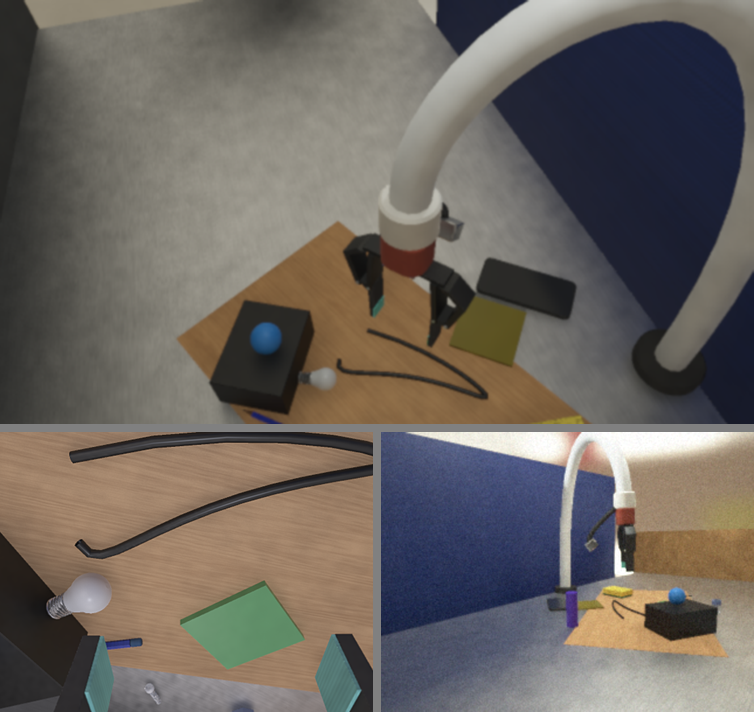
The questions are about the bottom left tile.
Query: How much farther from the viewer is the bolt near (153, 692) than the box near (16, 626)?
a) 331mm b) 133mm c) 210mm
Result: b
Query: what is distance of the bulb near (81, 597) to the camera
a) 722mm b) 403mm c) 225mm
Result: c
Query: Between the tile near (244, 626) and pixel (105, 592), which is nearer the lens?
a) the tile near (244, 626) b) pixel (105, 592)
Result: b
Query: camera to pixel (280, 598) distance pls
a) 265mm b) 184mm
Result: a
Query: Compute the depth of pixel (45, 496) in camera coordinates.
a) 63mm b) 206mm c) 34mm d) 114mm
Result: b
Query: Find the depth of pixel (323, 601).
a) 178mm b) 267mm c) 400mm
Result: b
